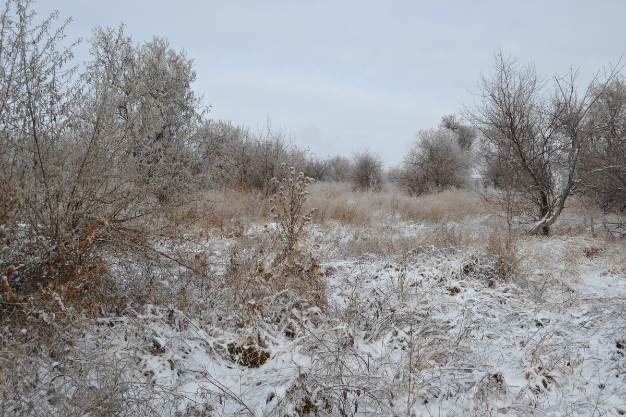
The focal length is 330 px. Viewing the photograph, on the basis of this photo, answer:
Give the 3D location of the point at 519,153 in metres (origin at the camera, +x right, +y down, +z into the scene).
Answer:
(4.23, -1.13, 6.80)

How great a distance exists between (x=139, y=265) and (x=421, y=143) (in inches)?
676

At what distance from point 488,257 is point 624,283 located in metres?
1.46

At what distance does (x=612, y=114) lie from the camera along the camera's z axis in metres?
7.33

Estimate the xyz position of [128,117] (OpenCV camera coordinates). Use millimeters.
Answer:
(-1700, -842, 3055)

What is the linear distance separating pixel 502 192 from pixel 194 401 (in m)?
7.55

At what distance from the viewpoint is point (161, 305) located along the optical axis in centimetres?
285

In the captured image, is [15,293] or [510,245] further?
[510,245]

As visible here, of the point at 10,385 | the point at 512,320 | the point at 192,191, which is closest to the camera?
the point at 10,385

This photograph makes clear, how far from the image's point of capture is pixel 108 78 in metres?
2.84

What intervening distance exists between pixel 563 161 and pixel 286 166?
731 centimetres

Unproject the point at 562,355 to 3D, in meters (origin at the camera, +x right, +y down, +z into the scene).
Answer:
(1.85, 1.10, 2.47)

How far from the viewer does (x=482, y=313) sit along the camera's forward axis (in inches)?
128

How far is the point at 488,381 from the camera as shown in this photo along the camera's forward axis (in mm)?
2232

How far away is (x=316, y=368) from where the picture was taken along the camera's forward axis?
7.45 feet

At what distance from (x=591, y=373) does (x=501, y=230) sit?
14.4ft

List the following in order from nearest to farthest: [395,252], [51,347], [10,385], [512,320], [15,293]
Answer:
[10,385] < [51,347] < [15,293] < [512,320] < [395,252]

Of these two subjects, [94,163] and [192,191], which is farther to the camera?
[192,191]

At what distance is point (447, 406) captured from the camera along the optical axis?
2084 millimetres

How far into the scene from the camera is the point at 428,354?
2.49 m

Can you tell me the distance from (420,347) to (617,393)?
122cm

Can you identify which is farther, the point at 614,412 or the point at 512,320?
the point at 512,320

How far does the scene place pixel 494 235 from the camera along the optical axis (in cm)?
498
